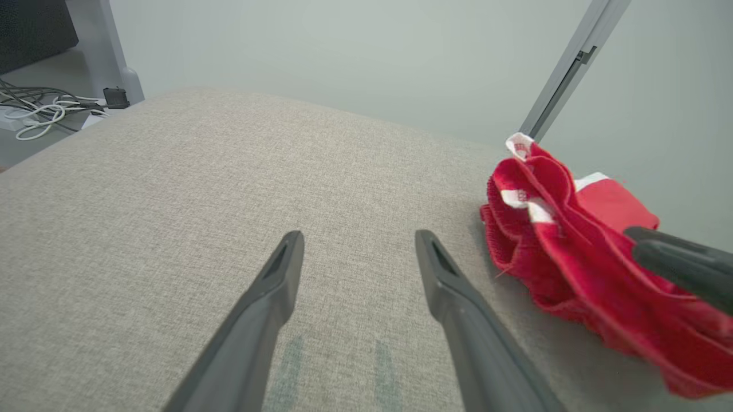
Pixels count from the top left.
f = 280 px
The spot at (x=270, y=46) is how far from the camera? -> roughly 58.1 centimeters
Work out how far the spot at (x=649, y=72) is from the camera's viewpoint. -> roughly 52.7 centimeters
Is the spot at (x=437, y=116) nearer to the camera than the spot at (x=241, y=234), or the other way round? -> the spot at (x=241, y=234)
